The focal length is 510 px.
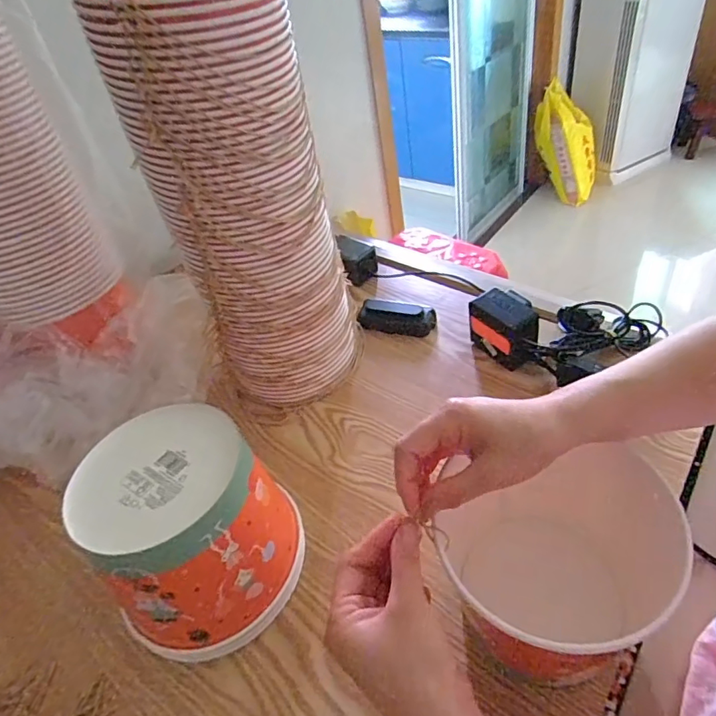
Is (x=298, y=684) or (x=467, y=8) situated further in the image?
(x=467, y=8)

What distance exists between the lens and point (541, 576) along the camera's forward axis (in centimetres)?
43.8

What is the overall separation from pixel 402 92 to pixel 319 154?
105.6 centimetres

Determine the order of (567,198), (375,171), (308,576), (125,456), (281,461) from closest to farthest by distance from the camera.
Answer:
(125,456)
(308,576)
(281,461)
(375,171)
(567,198)

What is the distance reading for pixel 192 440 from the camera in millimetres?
423

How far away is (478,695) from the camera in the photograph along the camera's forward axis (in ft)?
1.263

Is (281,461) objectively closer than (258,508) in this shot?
No

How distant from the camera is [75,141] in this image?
568 millimetres

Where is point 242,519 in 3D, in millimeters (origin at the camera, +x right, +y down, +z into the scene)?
(-85, 119, 401)

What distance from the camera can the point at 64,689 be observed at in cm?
44.1

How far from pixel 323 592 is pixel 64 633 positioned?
0.224 meters

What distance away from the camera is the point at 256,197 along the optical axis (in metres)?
0.448

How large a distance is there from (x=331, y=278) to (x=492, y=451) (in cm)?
29.5

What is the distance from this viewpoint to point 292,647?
436mm

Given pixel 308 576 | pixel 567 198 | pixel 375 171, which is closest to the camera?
pixel 308 576

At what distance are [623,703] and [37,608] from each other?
19.52 inches

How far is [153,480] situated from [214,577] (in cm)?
8.5

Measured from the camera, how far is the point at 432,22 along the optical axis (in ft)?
6.897

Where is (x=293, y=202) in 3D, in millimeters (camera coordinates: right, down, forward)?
(-59, -150, 475)

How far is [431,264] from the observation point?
0.825m

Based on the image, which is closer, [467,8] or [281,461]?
[281,461]

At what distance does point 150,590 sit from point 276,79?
1.305 feet

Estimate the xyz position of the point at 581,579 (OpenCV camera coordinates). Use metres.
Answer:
(0.193, 0.187, 0.435)
